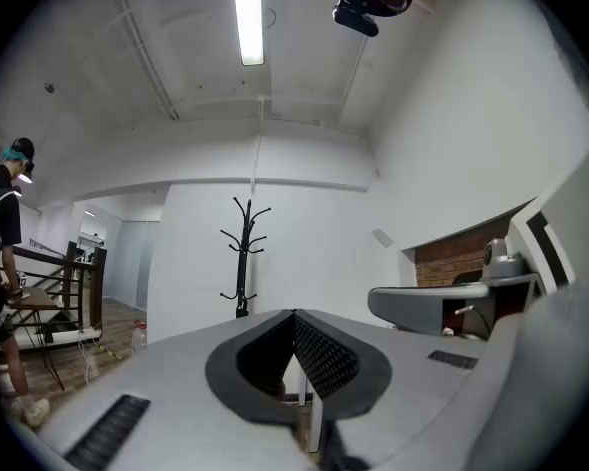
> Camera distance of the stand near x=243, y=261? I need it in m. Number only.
1.08
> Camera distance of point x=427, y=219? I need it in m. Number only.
1.05
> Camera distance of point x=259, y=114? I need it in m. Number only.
1.75
